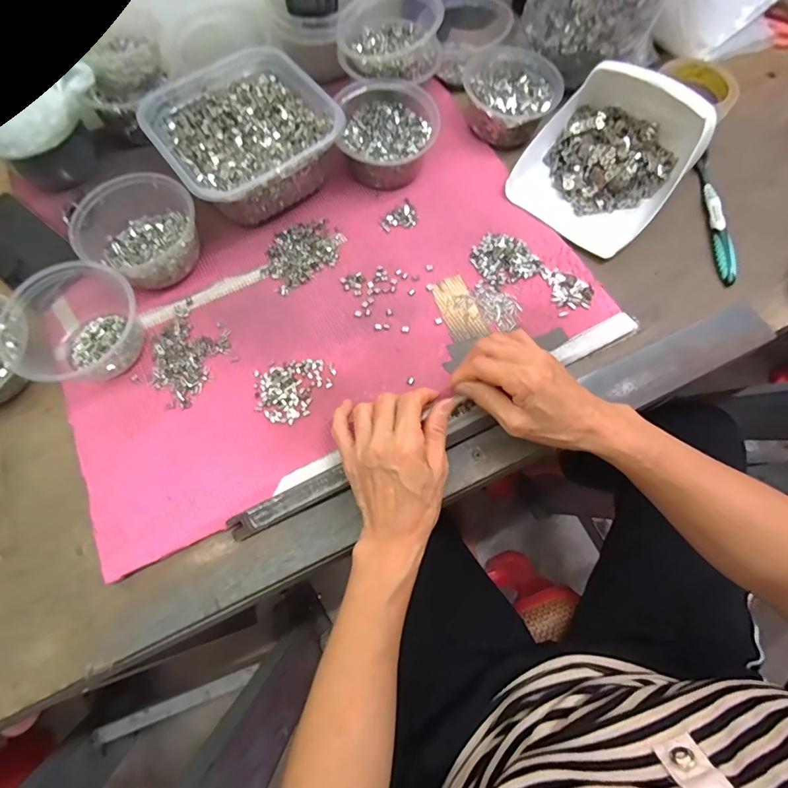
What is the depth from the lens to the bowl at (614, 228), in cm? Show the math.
Edges: (671, 78), (555, 231)
Real size across the line of sight ≈ 20.4 cm
Size in the image = √((671 - 555)² + (231 - 78)²) = 192 px
Focal length ≈ 450 px
Depth = focal length · real size / size in the image = 450 · 20.4 / 192 = 47.8 cm
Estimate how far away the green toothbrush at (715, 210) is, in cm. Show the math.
Edges: (700, 157), (732, 285)
Real size across the line of sight ≈ 14.5 cm
Size in the image = √((732 - 700)² + (285 - 157)²) = 132 px
Depth = focal length · real size / size in the image = 450 · 14.5 / 132 = 49.4 cm
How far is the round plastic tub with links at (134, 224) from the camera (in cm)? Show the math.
Edges: (68, 231), (198, 231)
Real size across the line of sight ≈ 13.2 cm
Size in the image = 198 - 68 = 130 px
Depth = focal length · real size / size in the image = 450 · 13.2 / 130 = 45.7 cm
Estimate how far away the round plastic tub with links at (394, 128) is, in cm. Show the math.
Edges: (386, 79), (386, 190)
Real size across the line of sight ≈ 12.3 cm
Size in the image = 190 - 79 = 111 px
Depth = focal length · real size / size in the image = 450 · 12.3 / 111 = 49.9 cm
